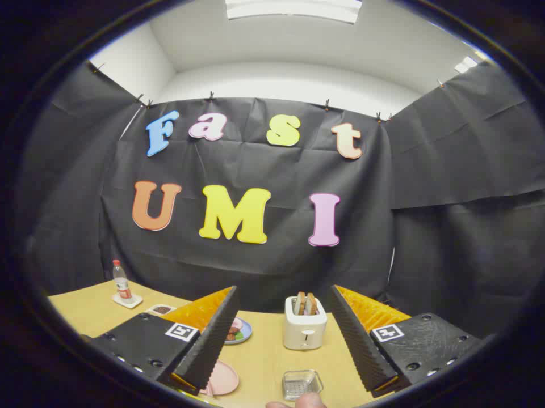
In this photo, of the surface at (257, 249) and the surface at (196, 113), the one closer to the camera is the surface at (257, 249).
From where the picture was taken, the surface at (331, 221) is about 869 mm away.
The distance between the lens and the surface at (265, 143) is 962 mm.
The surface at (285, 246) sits 847 mm from the camera.
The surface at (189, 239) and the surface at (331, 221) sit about 716 mm from each other.
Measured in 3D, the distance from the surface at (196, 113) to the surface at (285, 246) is 1092 mm.
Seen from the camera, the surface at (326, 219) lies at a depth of 872 mm.
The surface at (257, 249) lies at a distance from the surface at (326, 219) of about 372 mm.
